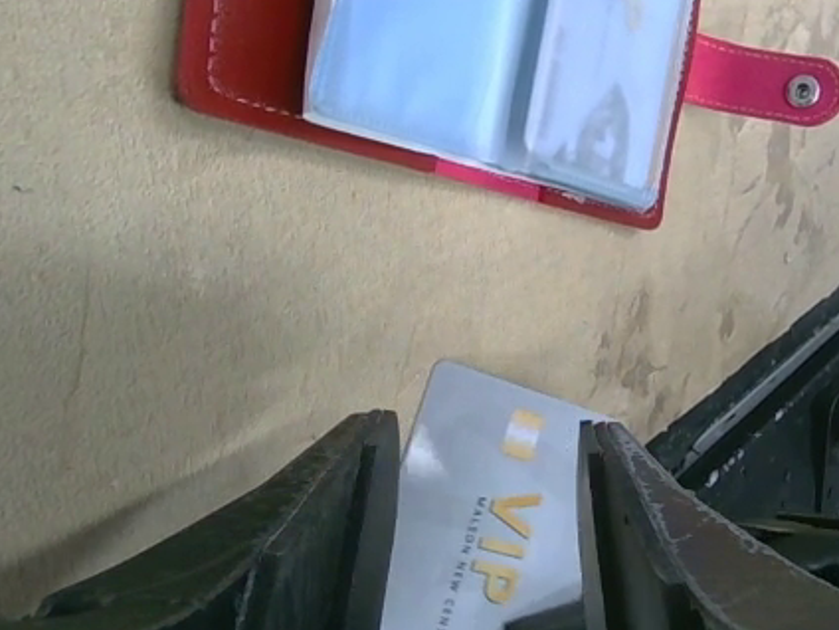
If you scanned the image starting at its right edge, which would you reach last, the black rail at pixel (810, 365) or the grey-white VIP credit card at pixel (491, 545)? the grey-white VIP credit card
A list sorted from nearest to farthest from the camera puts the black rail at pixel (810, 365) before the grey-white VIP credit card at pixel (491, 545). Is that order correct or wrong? wrong
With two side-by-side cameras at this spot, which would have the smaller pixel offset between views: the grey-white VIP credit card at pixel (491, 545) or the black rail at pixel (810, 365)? the black rail
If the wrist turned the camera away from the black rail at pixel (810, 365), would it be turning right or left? left
